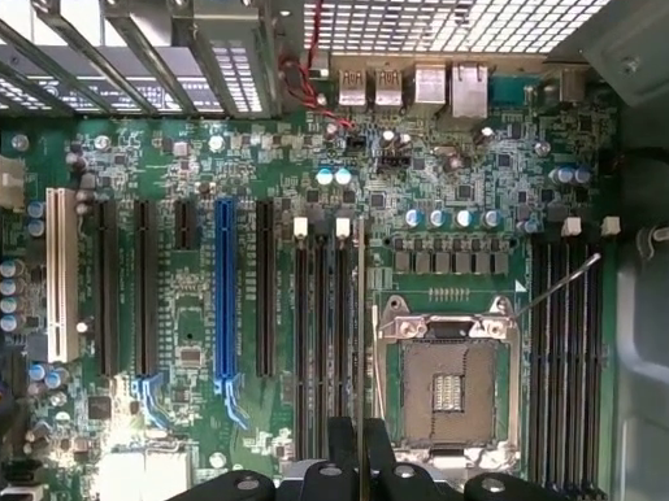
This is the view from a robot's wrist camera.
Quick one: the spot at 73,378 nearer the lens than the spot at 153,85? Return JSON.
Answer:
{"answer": false}
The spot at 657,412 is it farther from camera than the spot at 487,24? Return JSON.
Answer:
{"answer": true}
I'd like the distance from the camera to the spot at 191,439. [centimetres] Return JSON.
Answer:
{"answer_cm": 26.0}
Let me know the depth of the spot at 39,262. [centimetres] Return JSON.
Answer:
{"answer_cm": 25.5}
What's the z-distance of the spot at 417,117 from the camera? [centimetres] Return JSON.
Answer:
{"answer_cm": 27.0}
